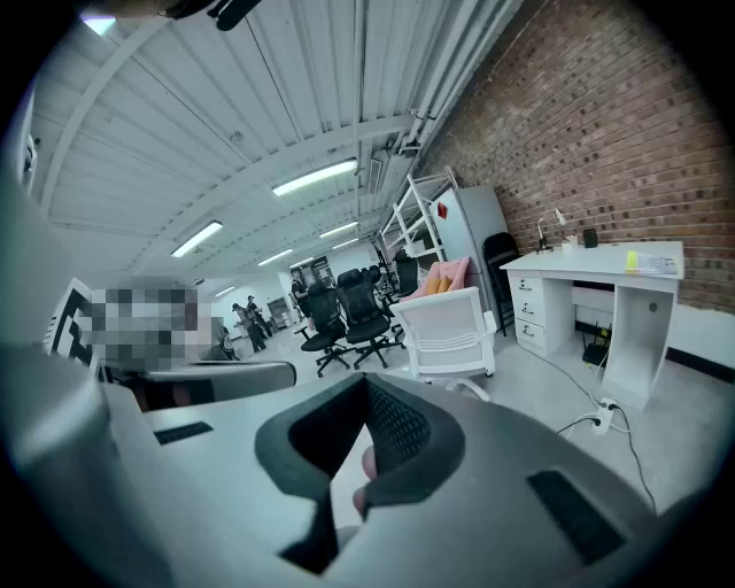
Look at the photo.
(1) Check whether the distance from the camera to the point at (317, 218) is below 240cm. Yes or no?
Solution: no
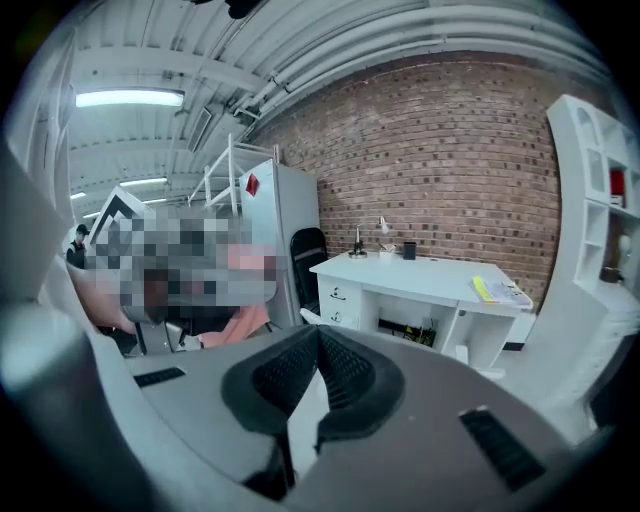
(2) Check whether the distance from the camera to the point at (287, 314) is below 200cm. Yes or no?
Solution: yes
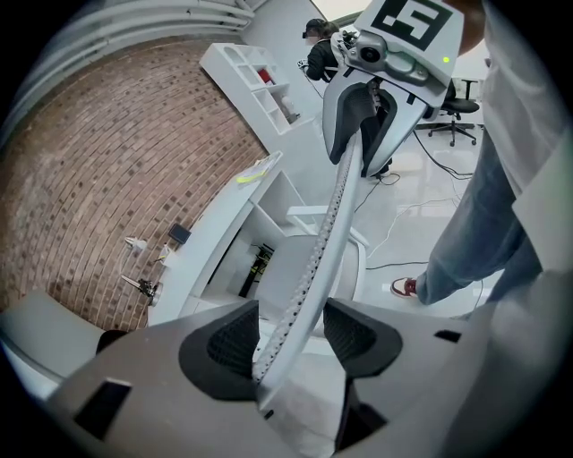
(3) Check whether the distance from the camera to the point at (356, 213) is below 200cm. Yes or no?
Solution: yes
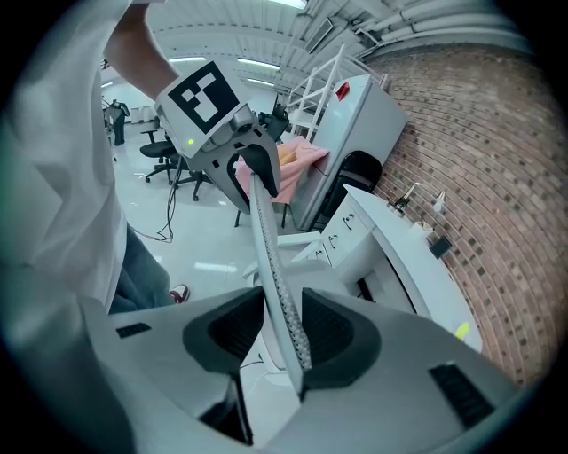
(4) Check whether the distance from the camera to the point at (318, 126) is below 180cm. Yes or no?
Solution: yes
